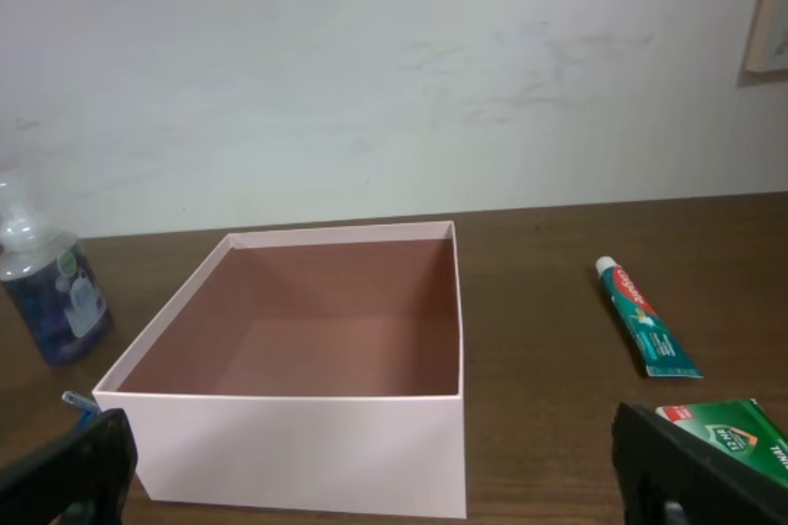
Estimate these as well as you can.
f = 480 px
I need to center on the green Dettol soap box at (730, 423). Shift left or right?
The green Dettol soap box at (730, 423)? right.

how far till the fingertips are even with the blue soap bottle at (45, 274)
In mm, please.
Roughly 289 millimetres ahead of the tips.

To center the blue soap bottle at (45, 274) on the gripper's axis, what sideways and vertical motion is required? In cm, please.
The gripper should go 27.3 centimetres left and 10.8 centimetres down.

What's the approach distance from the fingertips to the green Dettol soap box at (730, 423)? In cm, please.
12.5 centimetres along the approach axis.

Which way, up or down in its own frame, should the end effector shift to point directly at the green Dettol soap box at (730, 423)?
Move down.

